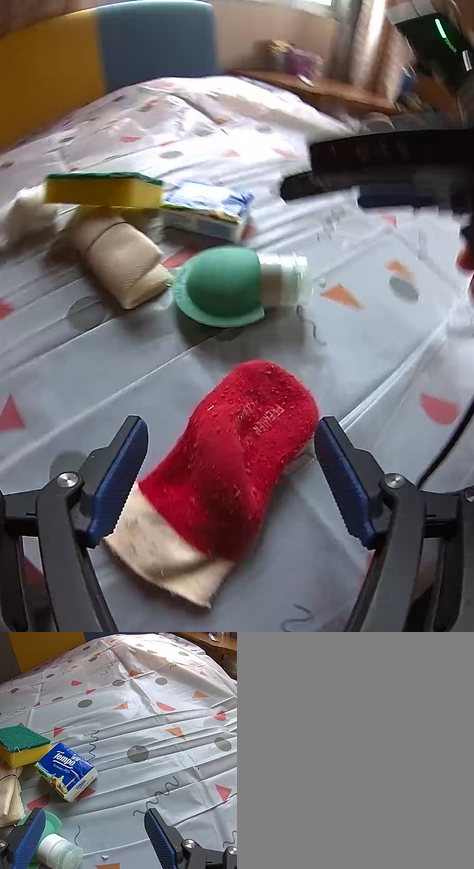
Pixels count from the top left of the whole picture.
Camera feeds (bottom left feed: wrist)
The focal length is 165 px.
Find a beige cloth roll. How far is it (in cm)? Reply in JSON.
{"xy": [7, 796], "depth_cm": 19.2}
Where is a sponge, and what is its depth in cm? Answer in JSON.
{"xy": [19, 745], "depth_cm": 21.6}
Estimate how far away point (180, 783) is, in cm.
18.3
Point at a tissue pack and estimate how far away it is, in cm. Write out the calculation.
Pixel: (67, 774)
Endpoints: (51, 785), (81, 756)
Size in pixels = √((81 - 51)² + (785 - 756)²) = 42 px
Real size ≈ 5.2 cm
Distance = focal length × real size / size in pixels = 165 × 5.2 / 42 = 20.4 cm
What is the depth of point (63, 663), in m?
0.551
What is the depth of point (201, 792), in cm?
16.9
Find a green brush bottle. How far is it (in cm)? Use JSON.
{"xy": [55, 849], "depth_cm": 13.9}
